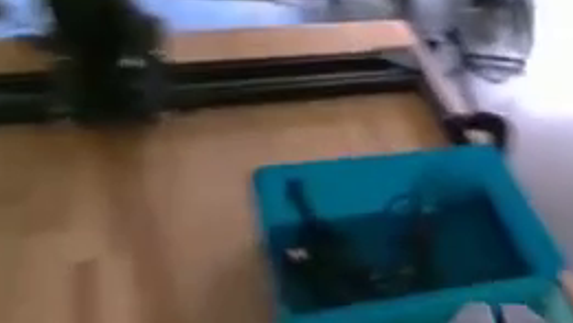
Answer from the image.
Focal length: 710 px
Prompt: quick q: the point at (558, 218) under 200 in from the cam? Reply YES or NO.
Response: YES.

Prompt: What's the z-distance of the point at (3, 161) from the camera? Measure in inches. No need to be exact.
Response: 32

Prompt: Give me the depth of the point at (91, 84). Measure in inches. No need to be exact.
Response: 33

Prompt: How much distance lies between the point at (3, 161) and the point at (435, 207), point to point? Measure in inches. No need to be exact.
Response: 18

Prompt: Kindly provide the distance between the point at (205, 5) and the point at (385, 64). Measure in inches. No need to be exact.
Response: 82

